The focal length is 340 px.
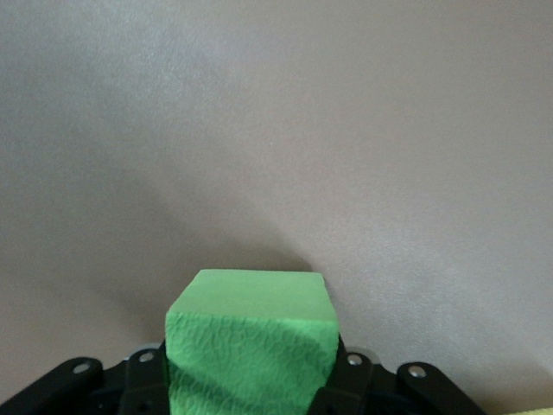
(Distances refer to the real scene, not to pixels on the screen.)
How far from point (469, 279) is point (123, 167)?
0.186 meters

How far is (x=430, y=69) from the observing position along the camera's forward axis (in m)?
0.166

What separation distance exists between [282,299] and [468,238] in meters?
0.109

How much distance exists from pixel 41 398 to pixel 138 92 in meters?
0.129

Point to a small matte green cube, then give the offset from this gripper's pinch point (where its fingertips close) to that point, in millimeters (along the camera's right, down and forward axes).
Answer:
[251,345], offset (1, -16, -50)

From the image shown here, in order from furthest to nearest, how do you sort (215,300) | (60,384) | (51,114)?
(51,114), (215,300), (60,384)

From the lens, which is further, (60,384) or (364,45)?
(364,45)

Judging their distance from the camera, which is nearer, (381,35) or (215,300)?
(215,300)

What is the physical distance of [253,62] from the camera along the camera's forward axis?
0.162m

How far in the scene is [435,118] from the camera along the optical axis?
6.62 inches

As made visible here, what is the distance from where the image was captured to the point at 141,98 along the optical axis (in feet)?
0.526

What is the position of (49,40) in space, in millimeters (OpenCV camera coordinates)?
(-108, -81, 156)

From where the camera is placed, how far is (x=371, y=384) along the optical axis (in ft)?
0.343

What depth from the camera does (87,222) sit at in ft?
0.536

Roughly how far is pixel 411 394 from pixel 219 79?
5.93 inches

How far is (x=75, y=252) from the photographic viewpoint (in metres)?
0.164

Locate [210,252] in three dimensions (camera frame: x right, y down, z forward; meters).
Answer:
(-0.034, 0.021, 0.168)

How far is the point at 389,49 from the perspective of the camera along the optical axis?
0.165 metres
